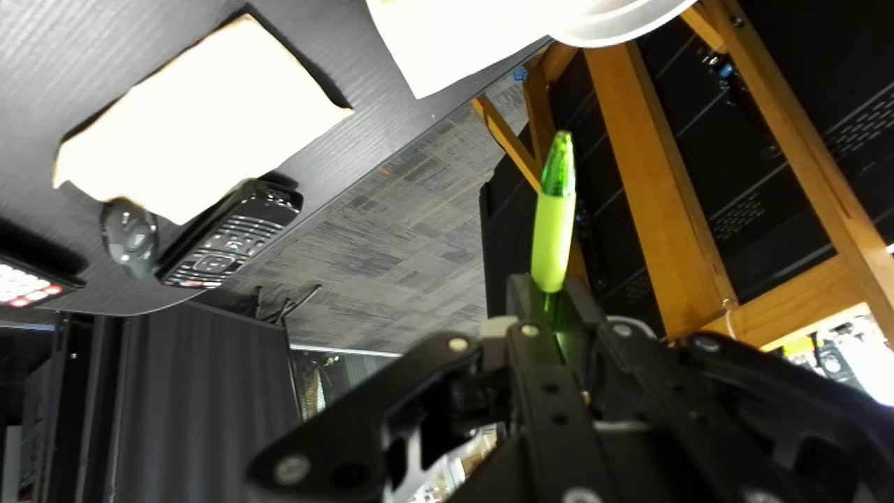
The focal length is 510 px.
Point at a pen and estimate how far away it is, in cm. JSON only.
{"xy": [554, 217], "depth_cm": 15.1}
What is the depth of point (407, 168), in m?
1.855
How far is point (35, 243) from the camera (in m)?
0.370
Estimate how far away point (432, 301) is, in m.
3.052
